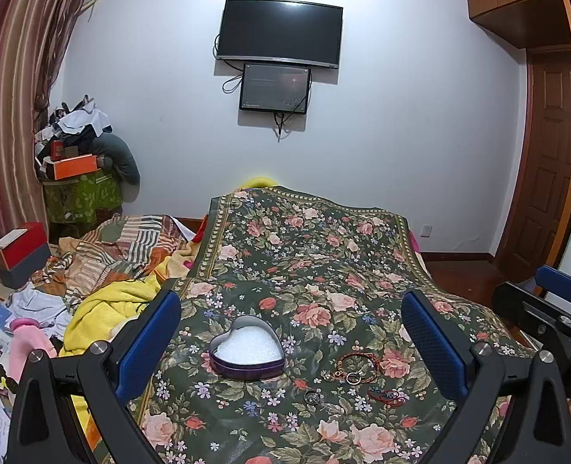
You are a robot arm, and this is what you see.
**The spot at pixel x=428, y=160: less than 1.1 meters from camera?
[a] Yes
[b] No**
b

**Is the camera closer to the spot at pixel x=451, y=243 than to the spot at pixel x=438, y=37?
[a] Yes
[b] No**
b

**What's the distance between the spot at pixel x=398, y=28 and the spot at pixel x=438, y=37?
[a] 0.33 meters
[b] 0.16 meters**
a

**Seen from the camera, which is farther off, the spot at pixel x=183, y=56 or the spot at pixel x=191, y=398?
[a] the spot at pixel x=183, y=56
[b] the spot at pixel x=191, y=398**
a

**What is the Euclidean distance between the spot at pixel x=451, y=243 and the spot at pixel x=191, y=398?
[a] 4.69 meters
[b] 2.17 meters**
b

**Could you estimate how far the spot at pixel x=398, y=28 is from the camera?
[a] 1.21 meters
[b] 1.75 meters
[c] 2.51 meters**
a

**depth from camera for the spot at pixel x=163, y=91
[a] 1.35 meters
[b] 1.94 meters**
a

